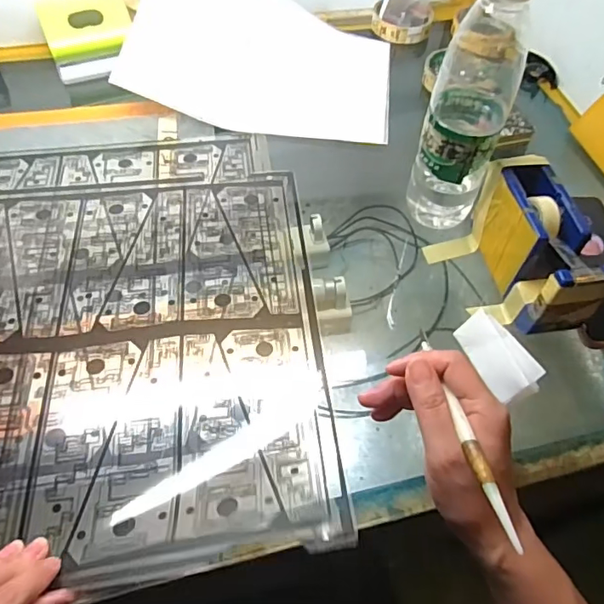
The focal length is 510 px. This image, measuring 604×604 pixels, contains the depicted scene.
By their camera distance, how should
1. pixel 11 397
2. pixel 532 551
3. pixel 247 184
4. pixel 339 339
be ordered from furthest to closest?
1. pixel 339 339
2. pixel 247 184
3. pixel 11 397
4. pixel 532 551

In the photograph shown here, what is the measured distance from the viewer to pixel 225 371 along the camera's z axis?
0.396m

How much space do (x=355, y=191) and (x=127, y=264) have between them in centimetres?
44.2

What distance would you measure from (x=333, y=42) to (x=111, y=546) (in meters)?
0.610

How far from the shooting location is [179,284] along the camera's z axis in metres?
0.443

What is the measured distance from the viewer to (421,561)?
1.808ft

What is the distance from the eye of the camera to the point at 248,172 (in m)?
0.527

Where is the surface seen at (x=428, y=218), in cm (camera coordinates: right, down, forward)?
(12.5, -8.4, 49.7)

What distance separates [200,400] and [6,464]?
134 mm

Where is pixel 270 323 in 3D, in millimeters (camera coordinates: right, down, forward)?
(-25, 17, 420)

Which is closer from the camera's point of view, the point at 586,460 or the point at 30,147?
the point at 586,460

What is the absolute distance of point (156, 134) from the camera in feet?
1.844

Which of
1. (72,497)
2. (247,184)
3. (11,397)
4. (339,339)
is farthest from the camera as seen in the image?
(339,339)

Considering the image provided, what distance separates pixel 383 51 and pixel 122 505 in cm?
61.0

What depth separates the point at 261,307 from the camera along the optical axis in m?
0.429

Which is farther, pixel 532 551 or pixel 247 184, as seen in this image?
pixel 247 184

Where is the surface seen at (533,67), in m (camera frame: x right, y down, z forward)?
(0.298, -0.302, 0.633)

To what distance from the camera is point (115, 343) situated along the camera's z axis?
0.409 m

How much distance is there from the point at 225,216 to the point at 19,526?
0.954 ft

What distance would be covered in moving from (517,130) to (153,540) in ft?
1.737

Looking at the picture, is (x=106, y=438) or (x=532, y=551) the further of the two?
(x=106, y=438)

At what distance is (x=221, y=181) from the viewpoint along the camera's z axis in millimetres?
516

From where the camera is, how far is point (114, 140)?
0.553 metres
